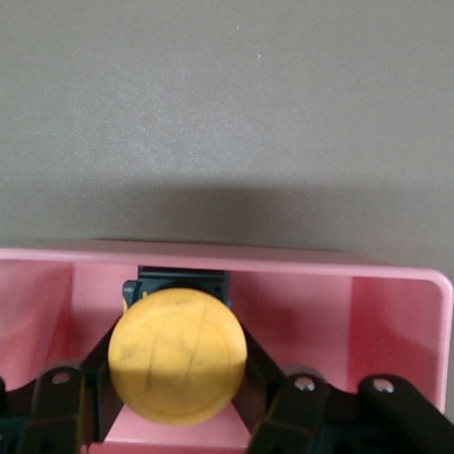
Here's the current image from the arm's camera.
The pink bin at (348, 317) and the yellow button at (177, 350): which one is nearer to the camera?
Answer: yellow button
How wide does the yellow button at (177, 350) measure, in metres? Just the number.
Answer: 0.04
